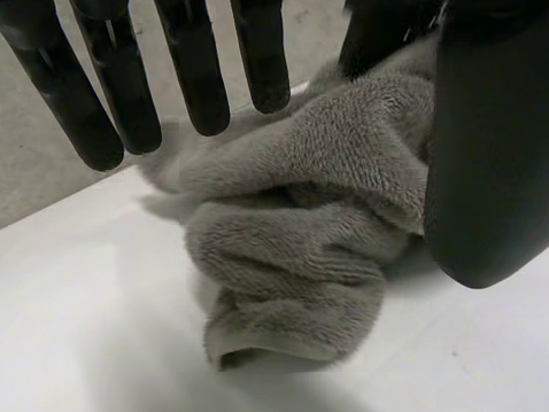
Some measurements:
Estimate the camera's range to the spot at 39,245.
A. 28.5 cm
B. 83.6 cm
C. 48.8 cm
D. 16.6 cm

C. 48.8 cm

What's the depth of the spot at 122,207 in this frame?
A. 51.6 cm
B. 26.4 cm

A. 51.6 cm

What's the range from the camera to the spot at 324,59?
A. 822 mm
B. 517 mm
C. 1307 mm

A. 822 mm

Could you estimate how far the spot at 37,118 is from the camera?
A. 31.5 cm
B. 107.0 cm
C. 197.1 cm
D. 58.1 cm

D. 58.1 cm

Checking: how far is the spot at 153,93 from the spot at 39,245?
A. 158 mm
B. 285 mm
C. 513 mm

B. 285 mm

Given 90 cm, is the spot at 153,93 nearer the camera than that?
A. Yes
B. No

A. Yes

